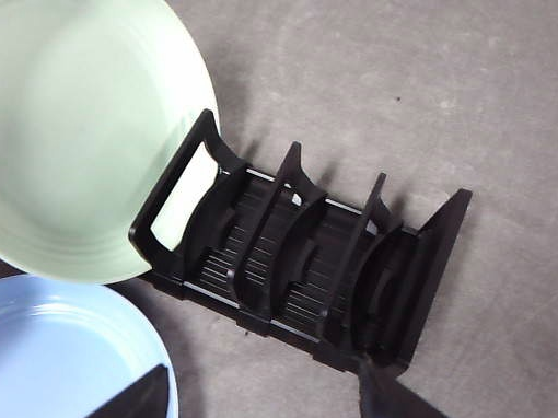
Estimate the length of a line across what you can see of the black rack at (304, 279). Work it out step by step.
True span: about 17.9 cm
Edges: (153, 188), (435, 291)
Apparent span = sqrt((435 - 153)^2 + (291 - 188)^2) = 300 px
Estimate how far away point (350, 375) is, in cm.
33.8
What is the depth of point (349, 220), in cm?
36.9
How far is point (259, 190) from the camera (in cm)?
38.7
